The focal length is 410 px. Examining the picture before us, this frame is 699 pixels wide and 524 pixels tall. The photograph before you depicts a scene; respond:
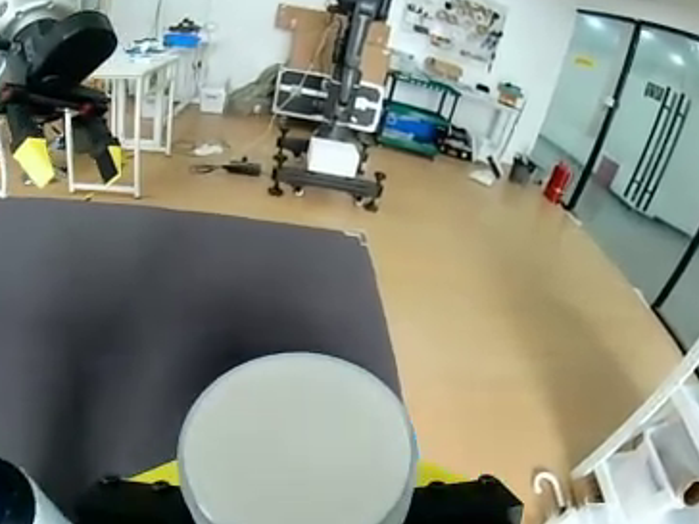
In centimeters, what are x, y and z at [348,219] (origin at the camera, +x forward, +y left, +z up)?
(238.4, 0.4, 24.9)

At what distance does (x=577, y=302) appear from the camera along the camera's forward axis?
2311mm

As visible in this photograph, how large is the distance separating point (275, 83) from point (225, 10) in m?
0.918

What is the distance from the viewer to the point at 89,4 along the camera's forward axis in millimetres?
2782

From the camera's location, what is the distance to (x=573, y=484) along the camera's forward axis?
1.184 m

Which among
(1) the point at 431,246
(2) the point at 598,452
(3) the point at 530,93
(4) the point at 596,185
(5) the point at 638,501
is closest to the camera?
(5) the point at 638,501

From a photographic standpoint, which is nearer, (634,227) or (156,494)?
(156,494)

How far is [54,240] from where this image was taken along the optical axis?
475 millimetres

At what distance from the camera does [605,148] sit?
3.269m

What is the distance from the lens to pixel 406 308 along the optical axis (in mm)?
1847

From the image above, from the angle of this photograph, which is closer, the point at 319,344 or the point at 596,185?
the point at 319,344

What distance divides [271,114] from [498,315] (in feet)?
9.247

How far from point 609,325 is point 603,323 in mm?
50

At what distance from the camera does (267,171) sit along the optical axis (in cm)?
264.4

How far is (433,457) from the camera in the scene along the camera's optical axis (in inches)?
48.57

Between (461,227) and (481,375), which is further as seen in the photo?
(461,227)

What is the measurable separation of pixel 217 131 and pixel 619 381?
10.834ft

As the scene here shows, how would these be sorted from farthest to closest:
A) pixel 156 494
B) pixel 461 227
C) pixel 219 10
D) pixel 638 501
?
pixel 219 10, pixel 461 227, pixel 638 501, pixel 156 494

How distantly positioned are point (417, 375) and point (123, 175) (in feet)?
6.758

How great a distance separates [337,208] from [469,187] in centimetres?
149.3

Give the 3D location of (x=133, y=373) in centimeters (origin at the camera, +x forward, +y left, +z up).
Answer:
(35.2, 21.4, -10.8)

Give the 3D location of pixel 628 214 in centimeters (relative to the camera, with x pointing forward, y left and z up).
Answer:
(301.2, -251.1, 49.8)

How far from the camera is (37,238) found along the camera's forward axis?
46.6 cm
